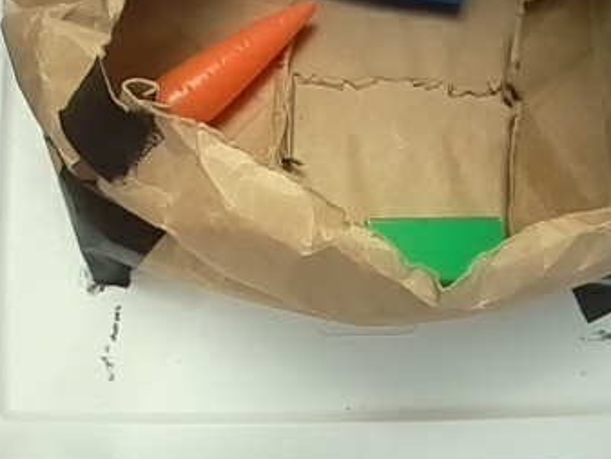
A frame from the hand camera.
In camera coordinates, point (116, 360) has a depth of 27.6 cm.
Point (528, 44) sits 30.5 cm from the camera.
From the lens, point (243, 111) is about 30.1 cm away.
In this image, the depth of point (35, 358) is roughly 27.5 cm.
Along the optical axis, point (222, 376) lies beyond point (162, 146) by 10.2 cm.
